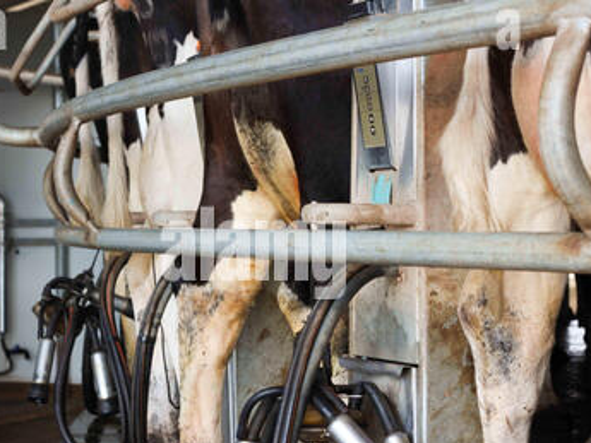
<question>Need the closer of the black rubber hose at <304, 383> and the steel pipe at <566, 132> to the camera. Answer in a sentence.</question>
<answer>Out of the black rubber hose at <304, 383> and the steel pipe at <566, 132>, closest to the camera is the steel pipe.</answer>
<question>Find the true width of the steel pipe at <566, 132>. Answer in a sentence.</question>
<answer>The estimated width of the steel pipe at <566, 132> is 0.07 m.</answer>
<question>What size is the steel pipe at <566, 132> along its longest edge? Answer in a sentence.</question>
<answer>The longest measurement of the steel pipe at <566, 132> is around 0.42 m.</answer>
